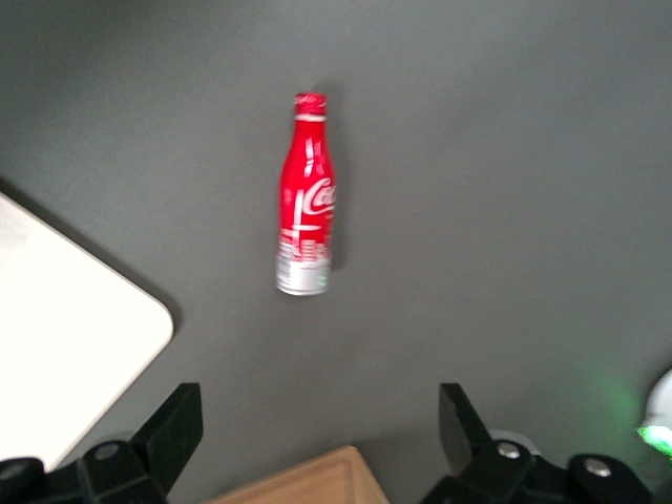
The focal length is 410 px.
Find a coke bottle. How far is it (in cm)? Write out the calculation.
Position in the image: (303, 200)
Opposite edges: (304, 295), (310, 93)
Apparent span = √((310 − 304)² + (295 − 93)²) = 202 px
Physical span ≈ 18.2 cm
Distance from the camera = focal length × physical span / apparent span = 410 × 18.2 / 202 = 36.9 cm
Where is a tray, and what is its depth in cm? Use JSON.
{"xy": [62, 347], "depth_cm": 43.6}
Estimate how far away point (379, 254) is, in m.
0.439
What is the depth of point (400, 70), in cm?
37.9
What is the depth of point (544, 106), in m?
0.404
